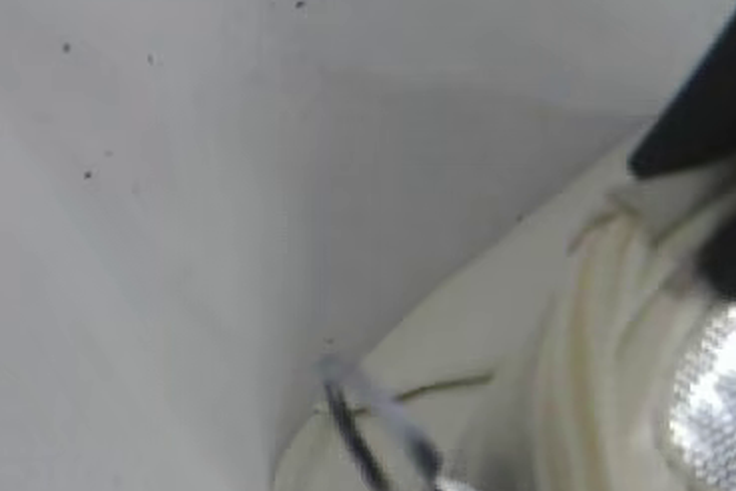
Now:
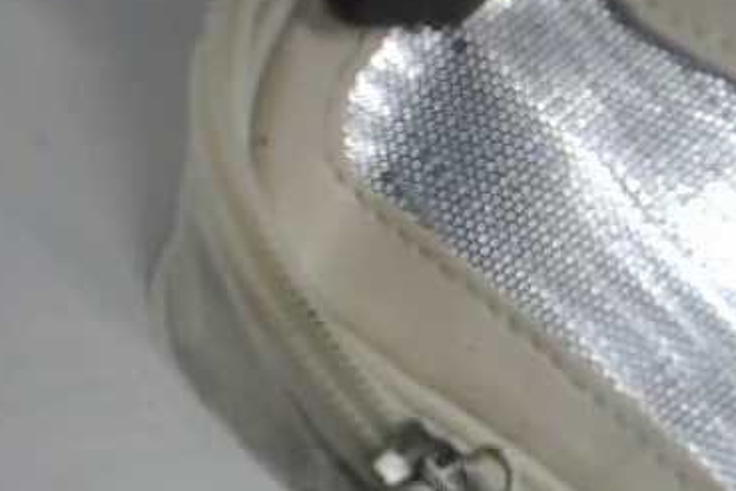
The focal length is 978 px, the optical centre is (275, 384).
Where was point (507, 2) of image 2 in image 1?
out of view
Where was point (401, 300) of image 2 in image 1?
out of view
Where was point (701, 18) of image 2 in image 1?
out of view
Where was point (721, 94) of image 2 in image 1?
out of view
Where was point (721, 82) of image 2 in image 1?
out of view
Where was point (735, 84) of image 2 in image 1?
out of view
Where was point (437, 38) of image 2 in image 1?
out of view
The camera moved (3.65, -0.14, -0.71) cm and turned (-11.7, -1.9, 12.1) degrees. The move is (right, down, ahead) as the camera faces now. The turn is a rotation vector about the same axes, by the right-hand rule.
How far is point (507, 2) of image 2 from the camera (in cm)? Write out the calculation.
Same point in image 1: out of view, so can't triangulate
Depth by eye ≈ 11.2 cm
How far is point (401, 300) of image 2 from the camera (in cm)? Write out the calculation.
Same point in image 1: out of view, so can't triangulate
Depth by eye ≈ 10.9 cm
